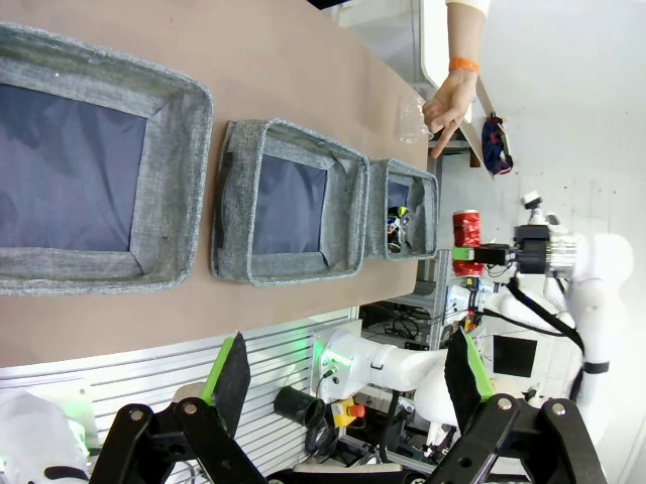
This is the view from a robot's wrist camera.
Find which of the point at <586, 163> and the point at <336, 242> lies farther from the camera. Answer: I'd go with the point at <586, 163>.
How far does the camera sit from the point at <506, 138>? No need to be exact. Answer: Somewhere near 250 cm.
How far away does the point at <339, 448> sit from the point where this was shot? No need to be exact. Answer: Maybe 110 cm.
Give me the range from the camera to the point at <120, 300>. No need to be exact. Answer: Around 39 cm.
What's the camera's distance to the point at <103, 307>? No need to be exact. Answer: The depth is 37 cm.
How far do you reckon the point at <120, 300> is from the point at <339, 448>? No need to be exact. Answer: I'd say 98 cm.
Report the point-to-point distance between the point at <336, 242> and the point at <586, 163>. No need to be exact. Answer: They're about 319 cm apart.
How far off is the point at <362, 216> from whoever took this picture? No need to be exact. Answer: It's 67 cm away.
